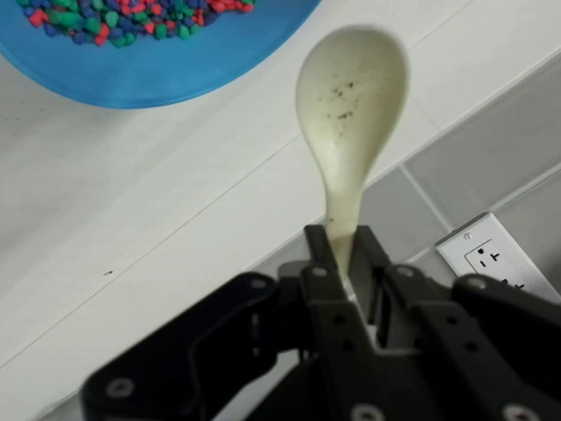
I need to know: is the blue bowl near 144,81 over 40 cm from the camera? no
Now find how far the point at 491,141 is from the outlet near 499,257. 12.5 cm
Say the depth of the outlet near 499,257. 46.3 cm
What distance separates the point at 376,57 from the camera? 13.9 cm
Quick one: the white spoon near 355,88 or the point at 532,259, which is farther out from the camera? the point at 532,259
What distance is the point at 512,84 from the camera at? 47.6 cm
Along the viewing direction, how far away is the point at 279,75? 40.2 cm
